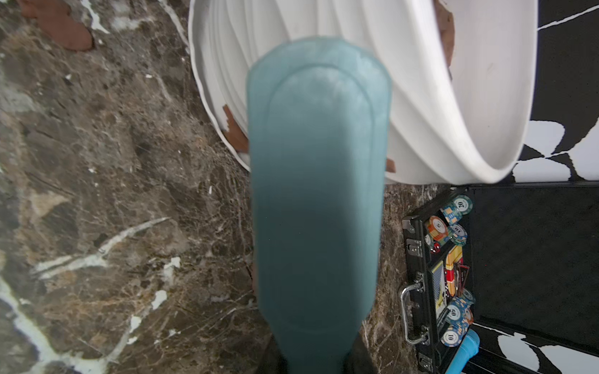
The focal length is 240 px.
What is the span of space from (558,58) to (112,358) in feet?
2.166

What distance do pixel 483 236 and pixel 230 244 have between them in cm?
52.9

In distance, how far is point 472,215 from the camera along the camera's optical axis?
0.488m

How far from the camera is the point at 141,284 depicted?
17.5cm

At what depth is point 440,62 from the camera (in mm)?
81

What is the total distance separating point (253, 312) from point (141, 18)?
0.772 ft

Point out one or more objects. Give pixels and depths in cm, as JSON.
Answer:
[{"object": "pot", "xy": [418, 88], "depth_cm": 8.8}, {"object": "flake", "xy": [58, 27], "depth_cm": 15.3}]

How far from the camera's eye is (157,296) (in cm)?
18.1

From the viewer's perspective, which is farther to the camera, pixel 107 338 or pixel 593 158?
pixel 593 158

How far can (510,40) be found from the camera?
19.5cm

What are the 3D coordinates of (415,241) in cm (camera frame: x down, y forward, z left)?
(8.2, 37.1, -18.7)

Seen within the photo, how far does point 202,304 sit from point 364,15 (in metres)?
0.213

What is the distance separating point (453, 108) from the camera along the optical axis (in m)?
0.087

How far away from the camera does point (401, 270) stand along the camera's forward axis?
1.277 ft

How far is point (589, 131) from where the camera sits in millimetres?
366

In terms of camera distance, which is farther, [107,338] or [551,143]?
[551,143]

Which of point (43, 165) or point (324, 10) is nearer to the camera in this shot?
point (324, 10)

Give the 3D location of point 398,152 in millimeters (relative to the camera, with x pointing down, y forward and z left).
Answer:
(-15, 115, -49)
